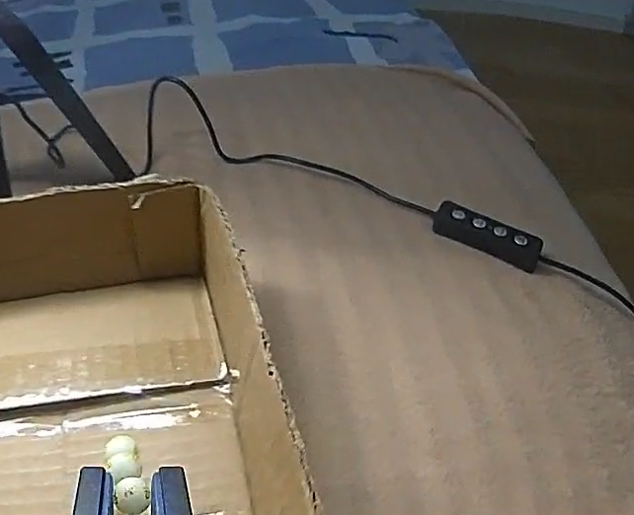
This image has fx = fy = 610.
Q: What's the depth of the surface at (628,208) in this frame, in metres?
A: Looks like 1.024 metres.
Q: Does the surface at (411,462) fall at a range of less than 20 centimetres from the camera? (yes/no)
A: No.
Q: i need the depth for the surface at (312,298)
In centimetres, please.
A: Approximately 32.2 centimetres.
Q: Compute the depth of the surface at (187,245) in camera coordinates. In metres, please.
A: The depth is 0.309 metres.
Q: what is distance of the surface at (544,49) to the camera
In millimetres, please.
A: The camera is 1520 millimetres from the surface at (544,49).
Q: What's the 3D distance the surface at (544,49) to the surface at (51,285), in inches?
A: roughly 61.5 inches
